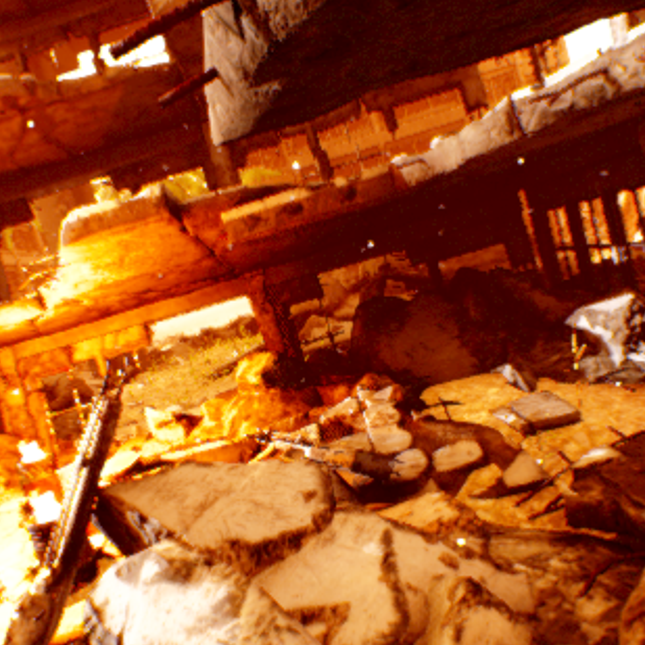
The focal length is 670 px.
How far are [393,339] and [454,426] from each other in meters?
3.17

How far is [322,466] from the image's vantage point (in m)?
5.19

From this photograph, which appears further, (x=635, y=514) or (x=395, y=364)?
(x=395, y=364)

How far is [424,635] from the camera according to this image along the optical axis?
362cm

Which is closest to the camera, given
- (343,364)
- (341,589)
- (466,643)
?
(466,643)

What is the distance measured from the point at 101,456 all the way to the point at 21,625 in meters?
1.61

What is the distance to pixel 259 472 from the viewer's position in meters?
5.09

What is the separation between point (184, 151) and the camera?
12869 mm

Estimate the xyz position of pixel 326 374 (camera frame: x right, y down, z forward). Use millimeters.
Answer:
(51, 875, 10714)

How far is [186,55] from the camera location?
10286 mm

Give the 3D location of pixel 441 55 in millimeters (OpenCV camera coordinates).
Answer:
(410, -920, 2411)

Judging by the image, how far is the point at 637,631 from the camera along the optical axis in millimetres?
2945

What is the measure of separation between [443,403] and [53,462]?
18.2 feet

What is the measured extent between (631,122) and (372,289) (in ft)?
25.9

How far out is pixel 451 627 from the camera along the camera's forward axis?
3.38 metres

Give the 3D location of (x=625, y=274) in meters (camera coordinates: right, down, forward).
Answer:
(4.12, -0.62, 9.34)

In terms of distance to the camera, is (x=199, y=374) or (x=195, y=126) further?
(x=199, y=374)

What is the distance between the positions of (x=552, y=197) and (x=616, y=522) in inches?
294

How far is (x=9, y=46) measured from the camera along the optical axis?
43.3ft

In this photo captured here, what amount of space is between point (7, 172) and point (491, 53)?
1174 cm

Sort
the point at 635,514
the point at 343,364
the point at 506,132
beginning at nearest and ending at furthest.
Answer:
1. the point at 635,514
2. the point at 506,132
3. the point at 343,364

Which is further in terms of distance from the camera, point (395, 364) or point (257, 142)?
point (257, 142)

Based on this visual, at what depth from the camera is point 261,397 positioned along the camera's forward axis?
1011 centimetres
